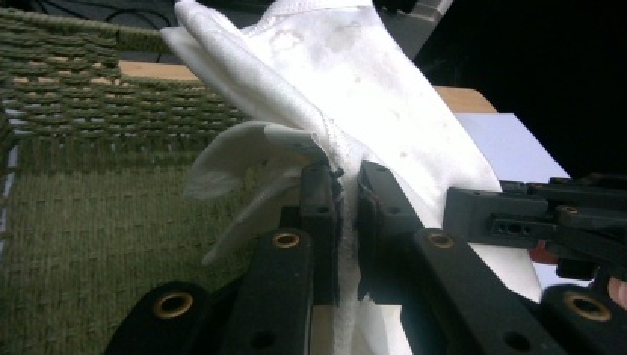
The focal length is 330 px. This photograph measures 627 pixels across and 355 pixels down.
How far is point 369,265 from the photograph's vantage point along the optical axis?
0.273 feet

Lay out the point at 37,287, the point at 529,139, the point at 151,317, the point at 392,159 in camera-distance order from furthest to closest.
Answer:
the point at 529,139
the point at 37,287
the point at 392,159
the point at 151,317

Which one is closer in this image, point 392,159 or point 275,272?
point 275,272

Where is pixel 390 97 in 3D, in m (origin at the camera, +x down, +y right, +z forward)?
(-0.038, 0.037, 0.156)

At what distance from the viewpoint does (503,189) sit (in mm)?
157

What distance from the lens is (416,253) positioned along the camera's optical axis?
69 mm

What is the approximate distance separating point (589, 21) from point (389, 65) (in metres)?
1.282

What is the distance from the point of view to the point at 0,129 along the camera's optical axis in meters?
0.243

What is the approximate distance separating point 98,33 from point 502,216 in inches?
10.77

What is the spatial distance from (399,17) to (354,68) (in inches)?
106.69

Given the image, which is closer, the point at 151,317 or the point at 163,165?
the point at 151,317

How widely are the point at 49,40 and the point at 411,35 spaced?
8.337ft

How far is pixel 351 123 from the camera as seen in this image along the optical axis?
0.484 ft

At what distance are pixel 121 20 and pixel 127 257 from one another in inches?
58.70

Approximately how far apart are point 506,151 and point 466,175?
19.56 inches

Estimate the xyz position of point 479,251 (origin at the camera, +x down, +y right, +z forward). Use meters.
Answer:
(0.034, 0.077, 0.151)

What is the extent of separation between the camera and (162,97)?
28.7cm

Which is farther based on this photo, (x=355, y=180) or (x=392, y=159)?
(x=392, y=159)

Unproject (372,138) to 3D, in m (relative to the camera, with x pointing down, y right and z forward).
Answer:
(-0.018, 0.026, 0.147)

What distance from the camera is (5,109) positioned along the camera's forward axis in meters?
0.246

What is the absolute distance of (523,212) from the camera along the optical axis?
14.3cm

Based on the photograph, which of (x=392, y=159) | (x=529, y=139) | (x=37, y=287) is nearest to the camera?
(x=392, y=159)

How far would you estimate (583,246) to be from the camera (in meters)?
0.128
